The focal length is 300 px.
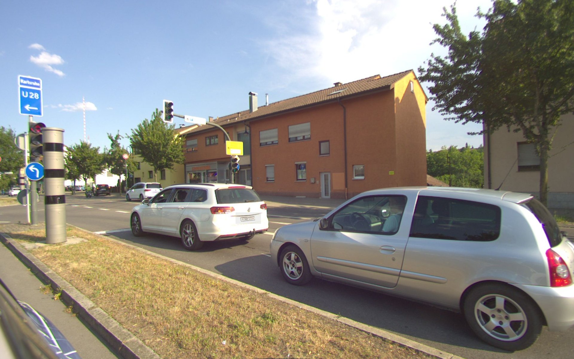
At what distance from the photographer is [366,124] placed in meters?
19.9

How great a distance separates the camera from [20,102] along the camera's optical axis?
9.95 m

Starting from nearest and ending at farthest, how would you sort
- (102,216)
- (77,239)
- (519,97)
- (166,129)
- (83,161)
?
(77,239), (519,97), (102,216), (166,129), (83,161)

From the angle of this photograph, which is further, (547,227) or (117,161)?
(117,161)

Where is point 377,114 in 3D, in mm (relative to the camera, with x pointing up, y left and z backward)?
(4064, -6146, -19383)

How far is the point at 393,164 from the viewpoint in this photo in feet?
61.3

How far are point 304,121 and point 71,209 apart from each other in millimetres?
17226

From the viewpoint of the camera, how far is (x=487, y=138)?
14953mm

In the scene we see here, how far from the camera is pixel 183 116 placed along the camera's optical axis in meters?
19.9

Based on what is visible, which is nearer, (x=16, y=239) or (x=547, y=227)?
(x=547, y=227)

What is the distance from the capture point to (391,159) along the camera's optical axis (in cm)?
1873

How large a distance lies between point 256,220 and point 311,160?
1661 cm

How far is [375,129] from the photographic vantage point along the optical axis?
19432mm

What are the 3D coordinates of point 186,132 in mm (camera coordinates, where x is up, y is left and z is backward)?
(5979, 12816, -39885)

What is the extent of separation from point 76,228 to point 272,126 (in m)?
18.1

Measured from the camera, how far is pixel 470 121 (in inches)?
472

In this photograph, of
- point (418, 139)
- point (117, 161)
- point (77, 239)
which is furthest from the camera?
point (117, 161)

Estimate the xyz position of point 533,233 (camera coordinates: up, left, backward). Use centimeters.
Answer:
(-46, -213, -254)

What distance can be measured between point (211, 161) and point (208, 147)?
1536 mm

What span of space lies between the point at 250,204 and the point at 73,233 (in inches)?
220

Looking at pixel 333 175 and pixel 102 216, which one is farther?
pixel 333 175

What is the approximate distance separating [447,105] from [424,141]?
10681 mm

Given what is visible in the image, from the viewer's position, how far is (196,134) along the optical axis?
32.8 metres
